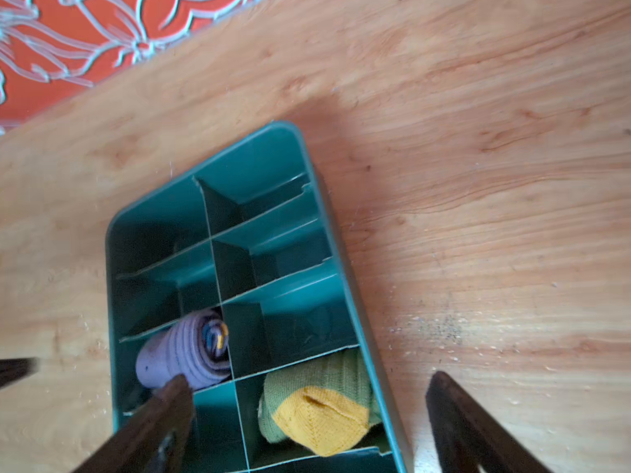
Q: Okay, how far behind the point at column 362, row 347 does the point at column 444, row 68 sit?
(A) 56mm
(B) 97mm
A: (B) 97mm
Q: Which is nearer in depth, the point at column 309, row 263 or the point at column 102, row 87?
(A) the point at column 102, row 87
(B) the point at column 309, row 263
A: (B) the point at column 309, row 263
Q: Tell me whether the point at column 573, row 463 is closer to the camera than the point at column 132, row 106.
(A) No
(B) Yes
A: (B) Yes
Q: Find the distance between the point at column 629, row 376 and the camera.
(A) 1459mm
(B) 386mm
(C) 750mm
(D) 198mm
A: (D) 198mm
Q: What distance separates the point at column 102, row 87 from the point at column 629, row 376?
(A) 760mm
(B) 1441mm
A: (A) 760mm
